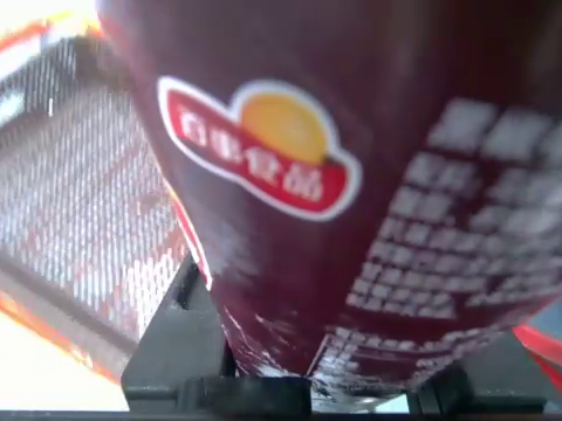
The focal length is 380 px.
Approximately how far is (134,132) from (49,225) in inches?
6.82

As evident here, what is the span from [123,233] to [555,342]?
2.543 ft

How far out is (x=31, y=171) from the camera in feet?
1.748

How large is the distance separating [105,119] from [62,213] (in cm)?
16.3

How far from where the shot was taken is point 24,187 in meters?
0.519

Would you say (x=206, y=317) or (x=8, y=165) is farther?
(x=8, y=165)

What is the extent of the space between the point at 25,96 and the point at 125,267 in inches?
12.27

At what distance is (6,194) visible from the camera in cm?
51.3

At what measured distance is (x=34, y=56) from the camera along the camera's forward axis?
1.834ft

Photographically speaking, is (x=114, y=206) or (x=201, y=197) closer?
(x=201, y=197)

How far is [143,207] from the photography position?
0.508 m

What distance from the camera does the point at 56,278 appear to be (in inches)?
17.79

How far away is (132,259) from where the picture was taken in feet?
1.545

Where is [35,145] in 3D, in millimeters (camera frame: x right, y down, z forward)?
(-354, -94, 555)

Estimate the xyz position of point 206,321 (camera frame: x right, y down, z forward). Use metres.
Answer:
(-0.015, 0.023, 0.080)

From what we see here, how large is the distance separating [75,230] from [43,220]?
0.047 metres

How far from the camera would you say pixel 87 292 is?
0.445 metres

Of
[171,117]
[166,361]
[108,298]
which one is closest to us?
[171,117]

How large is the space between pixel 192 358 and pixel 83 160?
54.9cm

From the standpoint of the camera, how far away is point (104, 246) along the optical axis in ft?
1.572

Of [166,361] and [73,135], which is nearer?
[166,361]

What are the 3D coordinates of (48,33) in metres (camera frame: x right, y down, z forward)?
(-0.346, -0.264, 0.575)

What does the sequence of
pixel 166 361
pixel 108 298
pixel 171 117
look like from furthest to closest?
pixel 108 298 > pixel 166 361 > pixel 171 117
